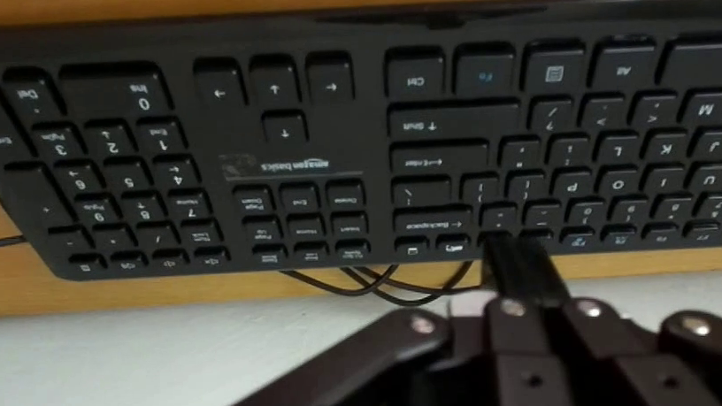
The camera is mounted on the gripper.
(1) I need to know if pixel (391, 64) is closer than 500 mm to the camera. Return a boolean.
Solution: True
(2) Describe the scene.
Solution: A black Amazon Basics keyboard appears upside down on a wooden surface, with black cables beside it. Below the wood is a pale, whitish surface. Dark gripper parts reach in from the bottom right.
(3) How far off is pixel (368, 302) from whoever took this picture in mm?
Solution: Approximately 399 mm
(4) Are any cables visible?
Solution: Yes, black cables.
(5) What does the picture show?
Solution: A gripper's view of an upside-down black keyboard on a wooden surface.
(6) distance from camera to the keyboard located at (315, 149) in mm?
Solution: Approximately 250 mm
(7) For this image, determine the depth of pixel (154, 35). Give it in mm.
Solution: Approximately 215 mm
